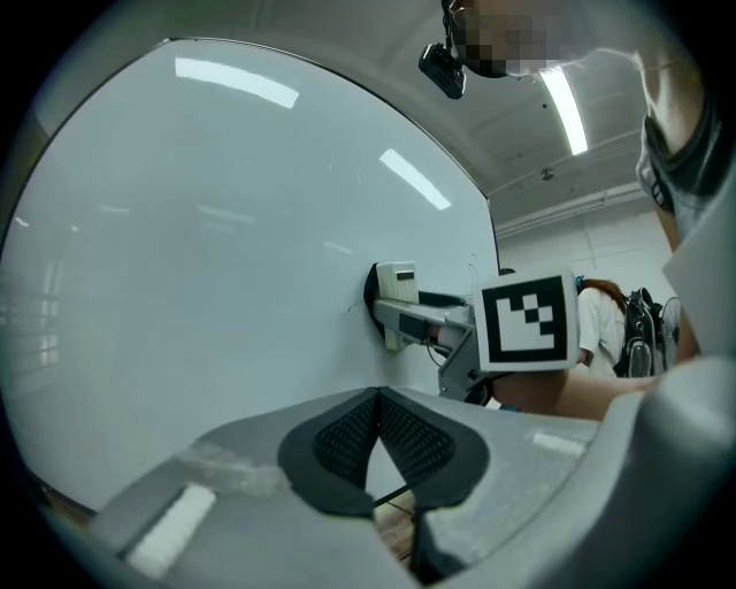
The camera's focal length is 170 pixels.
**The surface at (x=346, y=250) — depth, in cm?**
21.1 cm

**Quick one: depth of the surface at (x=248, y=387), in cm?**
13.7 cm

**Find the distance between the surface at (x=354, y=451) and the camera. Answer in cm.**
7.3 cm

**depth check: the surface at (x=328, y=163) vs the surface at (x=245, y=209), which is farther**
the surface at (x=328, y=163)

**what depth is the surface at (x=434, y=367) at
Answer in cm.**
27.8 cm

